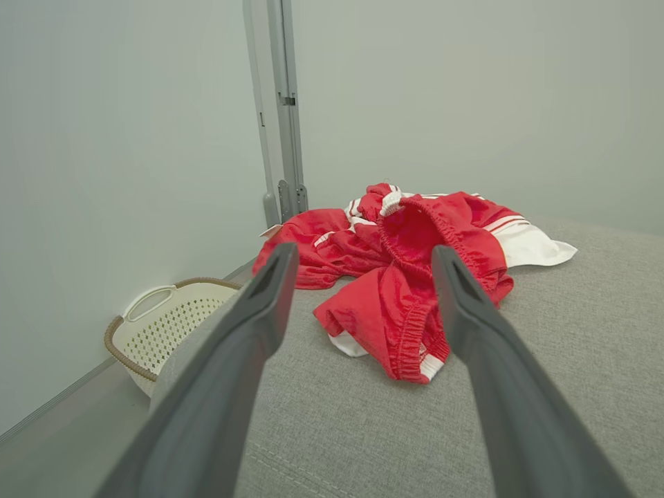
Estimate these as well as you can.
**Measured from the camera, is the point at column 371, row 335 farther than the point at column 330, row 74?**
no

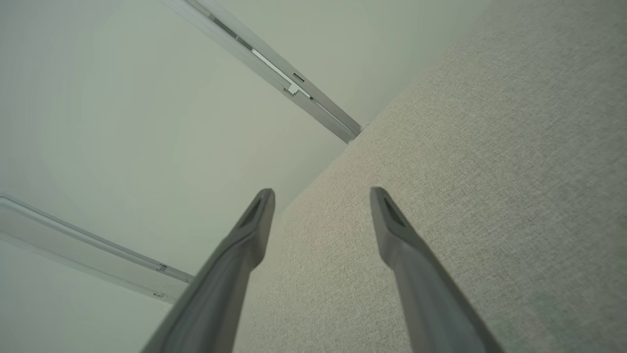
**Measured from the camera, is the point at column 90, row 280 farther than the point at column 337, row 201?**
yes

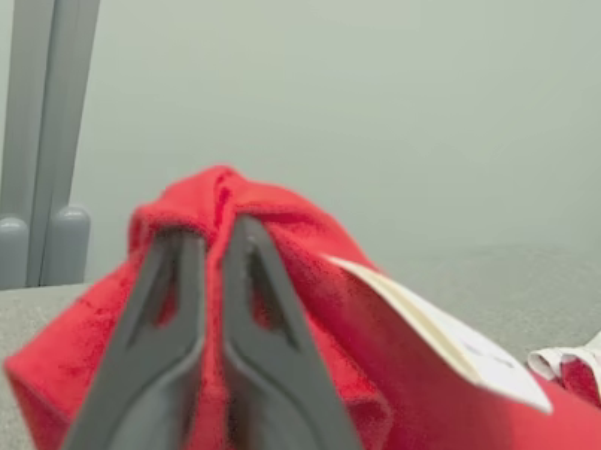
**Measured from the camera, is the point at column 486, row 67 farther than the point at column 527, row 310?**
yes

